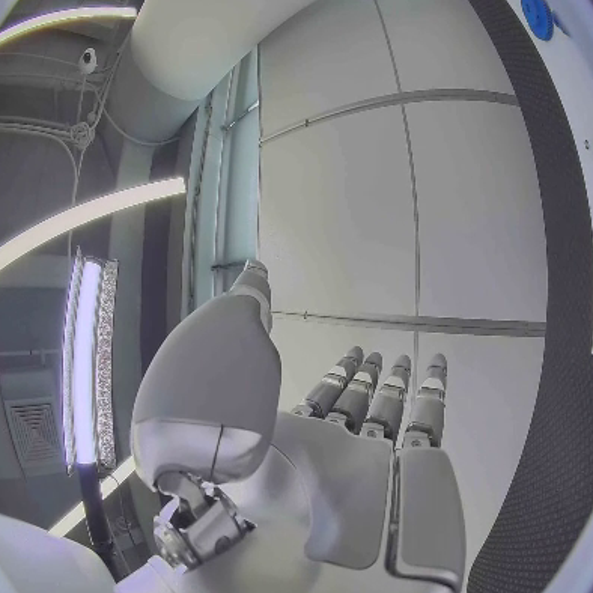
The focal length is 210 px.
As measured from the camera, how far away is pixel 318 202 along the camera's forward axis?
1015 millimetres

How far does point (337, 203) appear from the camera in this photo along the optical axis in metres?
0.96

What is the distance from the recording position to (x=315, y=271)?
3.421 ft

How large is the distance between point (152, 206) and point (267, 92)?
137.1 centimetres

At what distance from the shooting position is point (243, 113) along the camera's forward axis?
164.5 cm

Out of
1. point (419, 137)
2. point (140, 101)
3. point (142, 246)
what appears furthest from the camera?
point (142, 246)

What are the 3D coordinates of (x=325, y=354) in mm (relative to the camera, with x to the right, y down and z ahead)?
(148, 232, 1005)

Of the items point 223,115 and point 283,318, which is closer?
point 283,318

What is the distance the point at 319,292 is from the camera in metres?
1.03

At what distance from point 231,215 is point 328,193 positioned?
114.4 cm

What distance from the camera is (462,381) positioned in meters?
0.69

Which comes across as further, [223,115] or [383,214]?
[223,115]

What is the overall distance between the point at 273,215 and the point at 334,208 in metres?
0.38

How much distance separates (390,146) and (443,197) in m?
0.31

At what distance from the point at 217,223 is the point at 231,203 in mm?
232

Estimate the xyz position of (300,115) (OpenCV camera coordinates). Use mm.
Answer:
(33, -850, 1021)

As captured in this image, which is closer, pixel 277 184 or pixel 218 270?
pixel 277 184

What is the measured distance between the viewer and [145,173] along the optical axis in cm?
152.0

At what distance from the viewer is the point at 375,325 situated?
0.89 metres

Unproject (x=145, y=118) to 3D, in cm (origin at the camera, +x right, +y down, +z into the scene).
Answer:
(-123.2, -120.3, 115.6)

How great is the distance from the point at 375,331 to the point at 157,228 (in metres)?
1.98

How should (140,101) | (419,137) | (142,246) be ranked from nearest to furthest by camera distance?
(419,137) → (140,101) → (142,246)

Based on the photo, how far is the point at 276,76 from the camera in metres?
1.07
